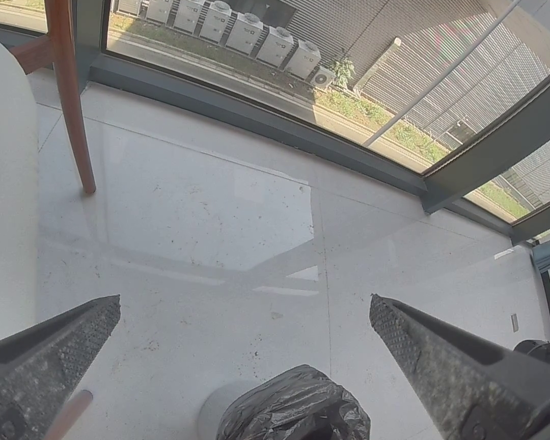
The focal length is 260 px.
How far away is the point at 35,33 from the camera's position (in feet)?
1.43

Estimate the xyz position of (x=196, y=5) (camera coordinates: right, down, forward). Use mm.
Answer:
(-177, -518, 497)

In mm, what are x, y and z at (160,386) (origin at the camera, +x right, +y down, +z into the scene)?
(-207, 330, 451)

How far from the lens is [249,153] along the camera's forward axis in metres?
0.80

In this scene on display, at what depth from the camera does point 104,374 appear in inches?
15.97

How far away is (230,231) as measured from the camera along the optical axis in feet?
2.17

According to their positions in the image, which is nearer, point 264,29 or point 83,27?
point 83,27

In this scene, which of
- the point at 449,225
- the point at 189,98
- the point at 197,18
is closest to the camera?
the point at 197,18

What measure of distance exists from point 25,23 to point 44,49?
59.8cm

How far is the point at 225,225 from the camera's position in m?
0.66

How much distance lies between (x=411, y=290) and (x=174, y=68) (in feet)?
3.66

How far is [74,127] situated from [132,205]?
0.28 m

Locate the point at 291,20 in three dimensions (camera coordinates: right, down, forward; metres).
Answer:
(0.057, -0.493, 0.554)

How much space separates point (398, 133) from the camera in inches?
37.17

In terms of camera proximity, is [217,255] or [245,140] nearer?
[217,255]

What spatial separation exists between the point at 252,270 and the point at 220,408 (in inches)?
12.49

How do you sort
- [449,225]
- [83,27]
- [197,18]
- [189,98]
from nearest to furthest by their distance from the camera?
[83,27]
[197,18]
[189,98]
[449,225]

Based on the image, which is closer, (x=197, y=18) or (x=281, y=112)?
(x=197, y=18)

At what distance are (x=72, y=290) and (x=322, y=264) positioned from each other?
630mm

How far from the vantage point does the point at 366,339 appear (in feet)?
2.52

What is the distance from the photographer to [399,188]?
1.18 metres

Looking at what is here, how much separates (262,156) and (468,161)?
89.2 centimetres

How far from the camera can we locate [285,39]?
604 millimetres
